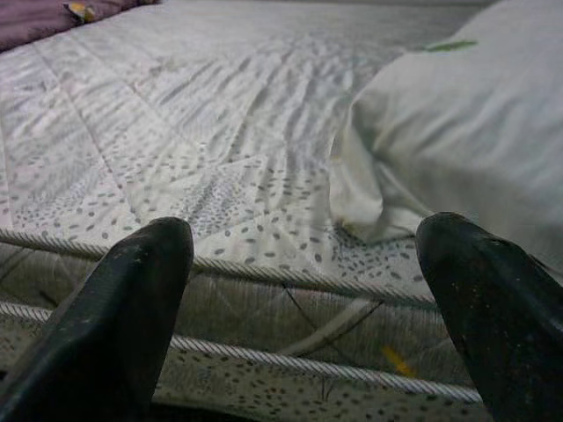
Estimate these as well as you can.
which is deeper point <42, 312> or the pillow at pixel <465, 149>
Point <42, 312>, it's more distant.
